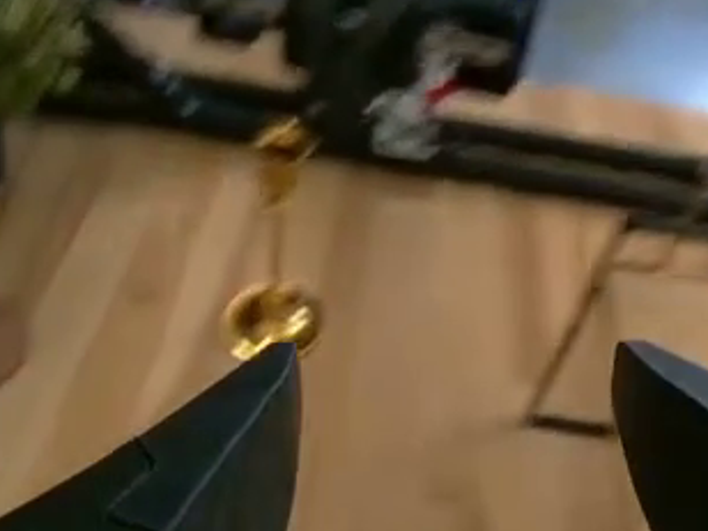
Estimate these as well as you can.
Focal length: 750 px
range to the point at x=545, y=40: 2565mm
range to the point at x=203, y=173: 622mm
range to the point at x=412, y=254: 583mm
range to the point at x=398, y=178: 645mm
